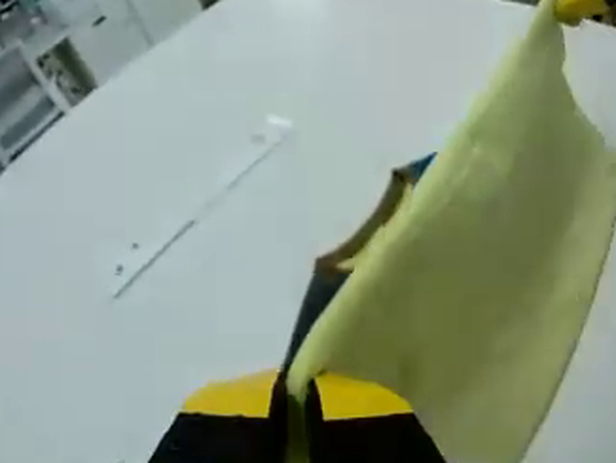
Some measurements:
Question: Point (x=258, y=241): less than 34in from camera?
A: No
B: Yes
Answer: B

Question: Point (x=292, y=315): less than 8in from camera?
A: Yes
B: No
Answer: B

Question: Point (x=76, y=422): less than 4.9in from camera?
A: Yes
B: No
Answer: B

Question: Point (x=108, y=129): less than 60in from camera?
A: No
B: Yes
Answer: B

